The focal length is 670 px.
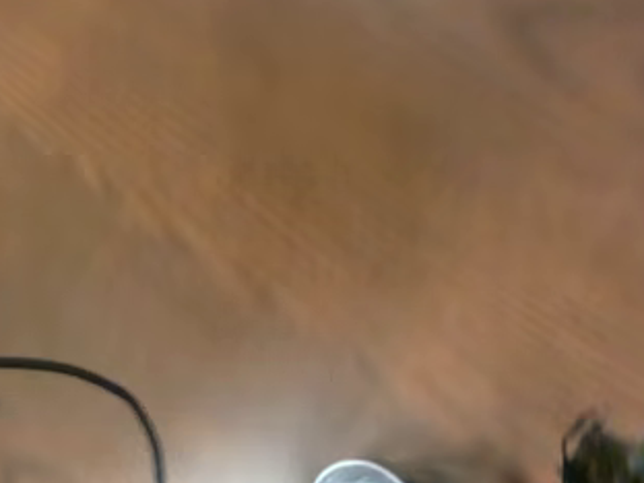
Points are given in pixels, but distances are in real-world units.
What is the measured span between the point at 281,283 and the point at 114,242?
0.469ft

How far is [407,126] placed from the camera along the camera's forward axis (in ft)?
1.518

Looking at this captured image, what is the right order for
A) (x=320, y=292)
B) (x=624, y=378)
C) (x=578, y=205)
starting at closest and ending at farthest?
(x=624, y=378) < (x=578, y=205) < (x=320, y=292)

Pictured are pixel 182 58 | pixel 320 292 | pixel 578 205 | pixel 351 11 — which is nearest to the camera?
pixel 578 205

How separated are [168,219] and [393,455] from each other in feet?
0.755

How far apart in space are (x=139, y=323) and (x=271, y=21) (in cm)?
25.0

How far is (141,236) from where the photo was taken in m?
0.497

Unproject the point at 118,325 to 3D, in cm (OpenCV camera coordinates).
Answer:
(-15.2, 6.3, 48.3)

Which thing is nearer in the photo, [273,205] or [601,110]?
[601,110]

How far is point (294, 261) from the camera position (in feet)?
1.506

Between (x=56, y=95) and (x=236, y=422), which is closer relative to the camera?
(x=236, y=422)

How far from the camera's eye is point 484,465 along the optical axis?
15.52 inches

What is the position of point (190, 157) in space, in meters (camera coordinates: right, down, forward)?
(-0.101, -0.064, 0.504)

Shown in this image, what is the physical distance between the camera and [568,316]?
40.4cm

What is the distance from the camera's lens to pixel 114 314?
0.485 metres

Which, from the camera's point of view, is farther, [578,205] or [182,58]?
[182,58]

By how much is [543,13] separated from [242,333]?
28.4cm

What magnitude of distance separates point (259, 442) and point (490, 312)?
0.165 m

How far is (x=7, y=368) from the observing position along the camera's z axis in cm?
49.9

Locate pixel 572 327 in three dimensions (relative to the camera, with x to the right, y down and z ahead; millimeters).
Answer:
(138, 49, 402)

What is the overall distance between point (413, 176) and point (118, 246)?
225 mm

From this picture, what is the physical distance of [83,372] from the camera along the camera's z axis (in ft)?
1.572

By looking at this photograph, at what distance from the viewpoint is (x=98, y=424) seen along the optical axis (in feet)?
1.525
